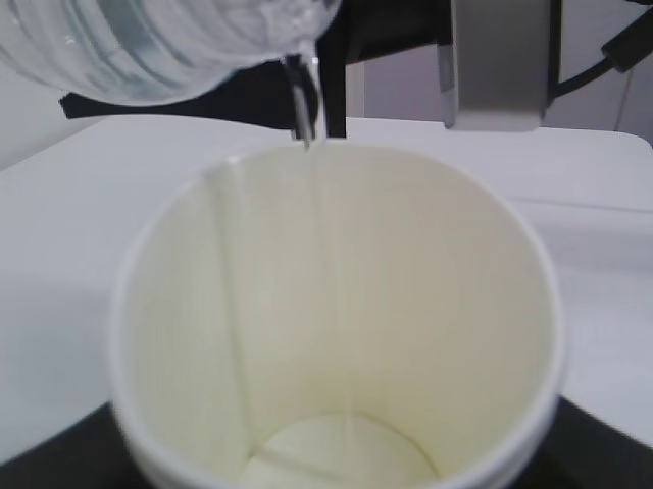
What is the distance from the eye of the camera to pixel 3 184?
17.62 inches

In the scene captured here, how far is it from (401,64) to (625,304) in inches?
57.53

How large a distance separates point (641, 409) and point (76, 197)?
0.41m

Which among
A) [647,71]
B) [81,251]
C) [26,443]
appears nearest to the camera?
[26,443]

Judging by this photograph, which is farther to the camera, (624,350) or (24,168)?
(24,168)

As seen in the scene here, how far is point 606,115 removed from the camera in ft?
4.93

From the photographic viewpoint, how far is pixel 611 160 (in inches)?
17.53

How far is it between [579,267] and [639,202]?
0.374 ft

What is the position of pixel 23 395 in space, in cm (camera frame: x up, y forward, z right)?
(-7.9, 23.7, -14.2)

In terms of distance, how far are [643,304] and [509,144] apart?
0.24m

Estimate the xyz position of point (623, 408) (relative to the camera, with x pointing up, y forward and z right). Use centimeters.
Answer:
(-7.7, 21.7, 12.8)

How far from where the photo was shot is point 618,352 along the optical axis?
246mm

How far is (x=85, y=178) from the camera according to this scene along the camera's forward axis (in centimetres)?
45.2

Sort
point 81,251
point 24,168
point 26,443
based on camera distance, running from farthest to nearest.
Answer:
point 24,168 → point 81,251 → point 26,443

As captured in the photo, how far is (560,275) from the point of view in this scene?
301 millimetres

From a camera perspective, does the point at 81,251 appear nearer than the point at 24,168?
Yes

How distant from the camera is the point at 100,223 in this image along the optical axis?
0.38 meters

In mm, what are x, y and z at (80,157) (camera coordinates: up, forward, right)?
(69, 497, -242)

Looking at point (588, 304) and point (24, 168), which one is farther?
point (24, 168)

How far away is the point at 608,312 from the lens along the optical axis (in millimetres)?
271

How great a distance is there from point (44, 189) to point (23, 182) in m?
0.03

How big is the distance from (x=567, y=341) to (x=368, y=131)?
1.087 ft

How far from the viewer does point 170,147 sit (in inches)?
20.18
